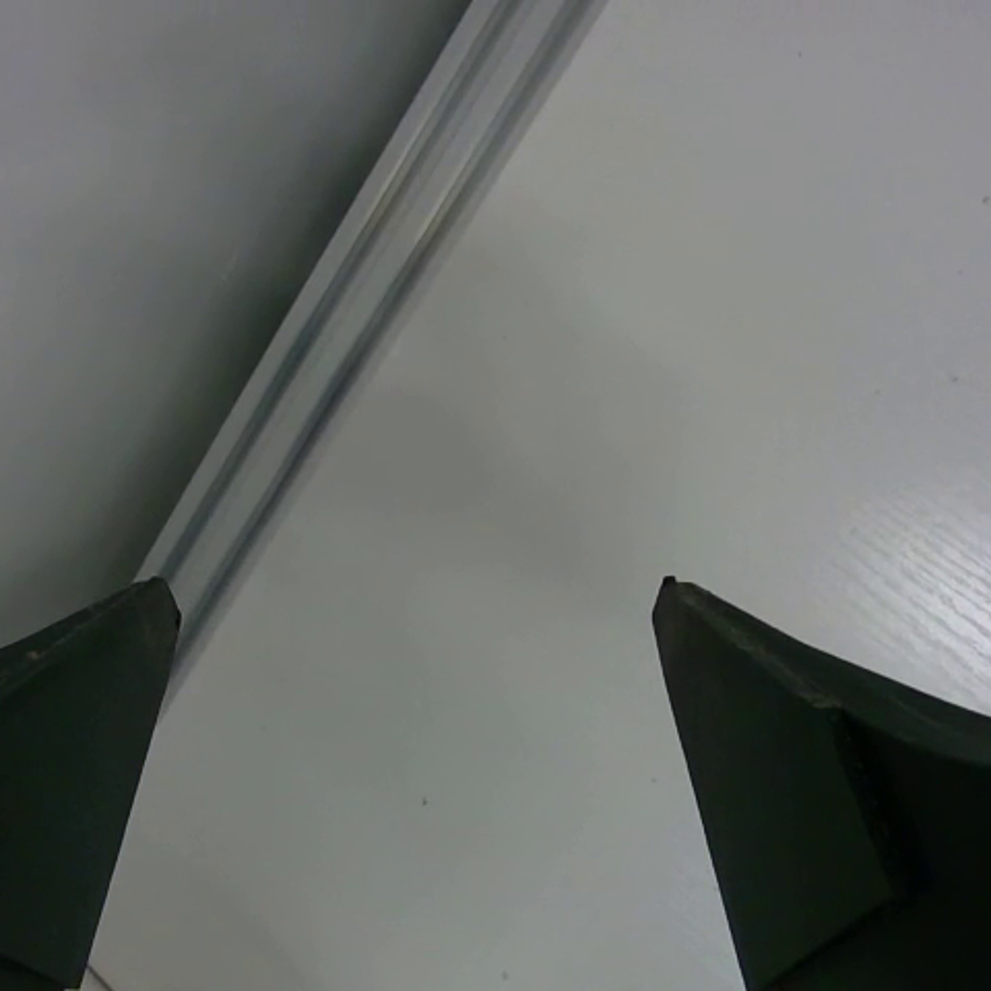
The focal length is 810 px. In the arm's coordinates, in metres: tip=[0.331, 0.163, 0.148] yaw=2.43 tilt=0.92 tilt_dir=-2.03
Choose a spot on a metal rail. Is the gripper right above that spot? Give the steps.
Metal rail: pixel (335, 310)
Spot straight below the gripper: (552, 552)
Gap right in the picture ≈ -0.098 m
Gap up in the picture ≈ 0.100 m
Picture right, in the arm's axes = (cos(yaw), sin(yaw)) = (cos(2.43), sin(2.43)) = (-0.757, 0.653)
Picture up, in the arm's axes = (-sin(yaw), cos(yaw)) = (-0.653, -0.757)
Move = gap right * picture right + gap up * picture up = -0.098 * (-0.757, 0.653) + 0.100 * (-0.653, -0.757) = (0.009, -0.140) m
New position = tip + move = (0.331, 0.163) + (0.009, -0.140) = (0.340, 0.023) m
Length of the move = sqrt(0.009^2 + (-0.140)^2) = 0.140 m
Lined up (within 0.02 m)? 0.140 >= 0.02, so no
